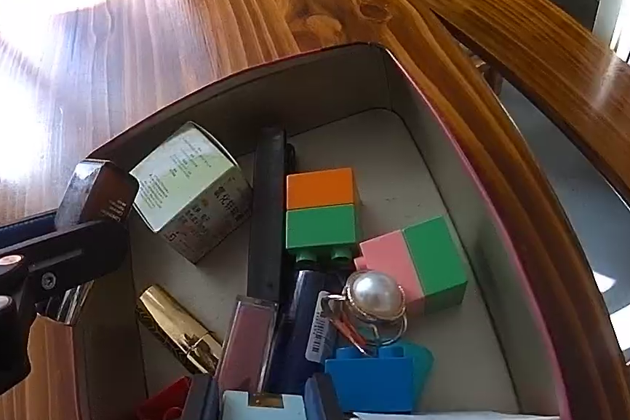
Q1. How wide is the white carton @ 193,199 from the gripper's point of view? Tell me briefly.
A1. Width-wise, the white carton @ 193,199 comes in at 5.0 centimeters.

